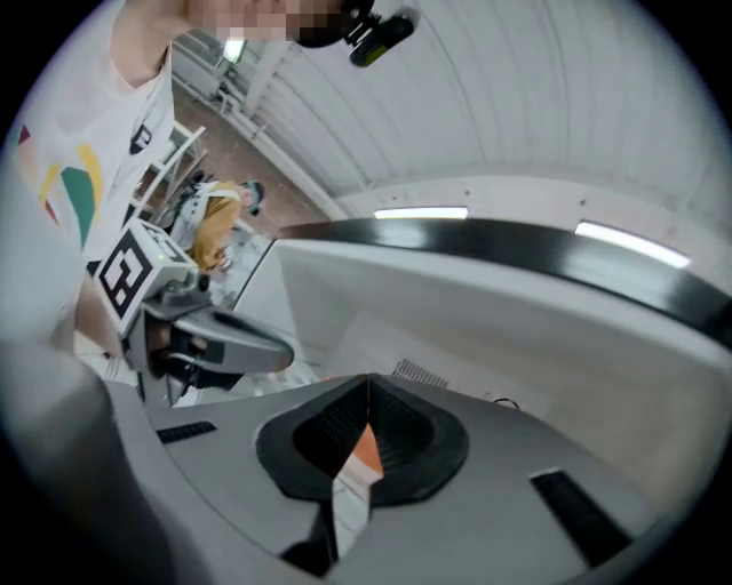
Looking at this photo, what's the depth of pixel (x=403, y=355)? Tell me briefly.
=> Somewhere near 9.8 inches.
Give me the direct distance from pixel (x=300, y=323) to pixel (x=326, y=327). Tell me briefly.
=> Close to 1.9 inches.
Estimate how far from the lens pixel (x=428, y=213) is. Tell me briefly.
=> Its depth is about 66.8 inches.
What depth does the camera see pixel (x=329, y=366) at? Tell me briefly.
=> Roughly 12.1 inches from the viewpoint.
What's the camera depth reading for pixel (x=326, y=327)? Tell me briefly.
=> About 11.4 inches from the camera.
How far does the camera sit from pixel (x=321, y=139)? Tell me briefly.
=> Depth: 68.6 inches.
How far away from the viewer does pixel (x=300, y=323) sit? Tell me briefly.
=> 10.1 inches, roughly.
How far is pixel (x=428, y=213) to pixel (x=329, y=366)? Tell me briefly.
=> 72.6 inches
